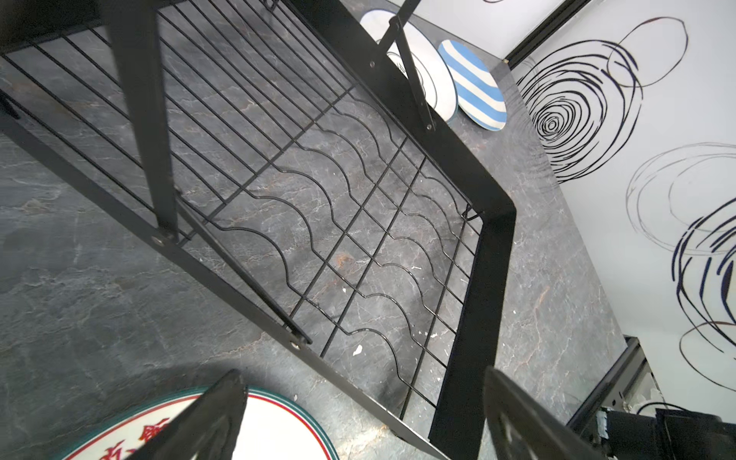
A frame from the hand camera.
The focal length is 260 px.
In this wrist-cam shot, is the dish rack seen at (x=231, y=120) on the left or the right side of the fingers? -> Left
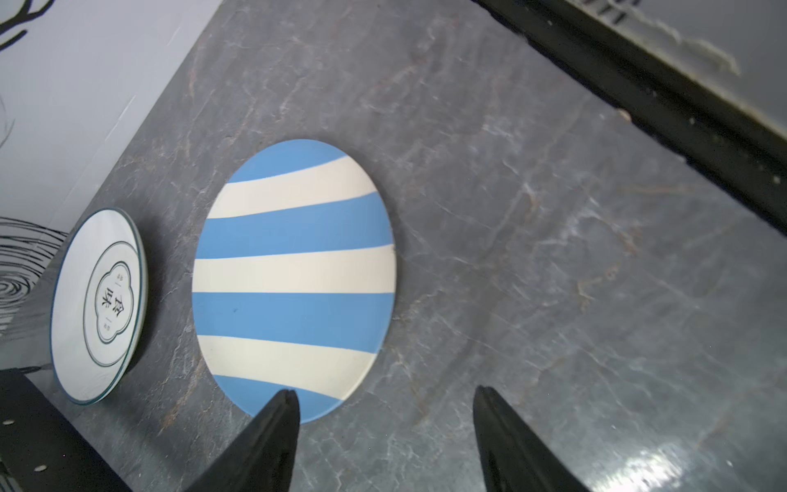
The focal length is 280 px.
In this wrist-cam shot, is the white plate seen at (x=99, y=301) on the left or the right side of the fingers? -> Left
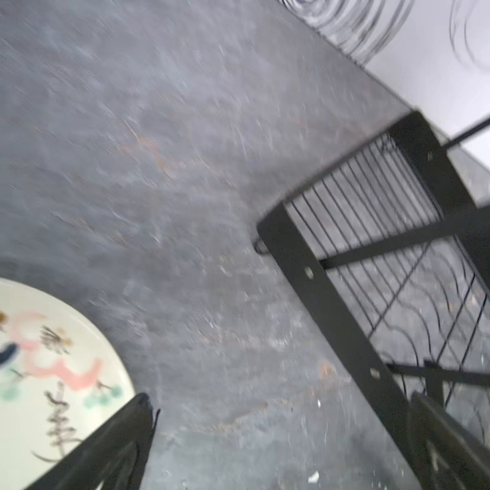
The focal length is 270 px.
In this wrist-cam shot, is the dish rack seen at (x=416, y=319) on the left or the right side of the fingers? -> Right
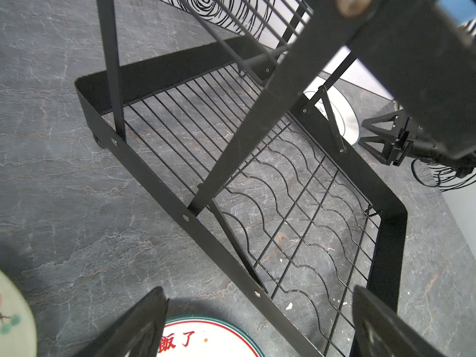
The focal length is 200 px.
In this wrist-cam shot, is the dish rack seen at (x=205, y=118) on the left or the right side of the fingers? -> Left
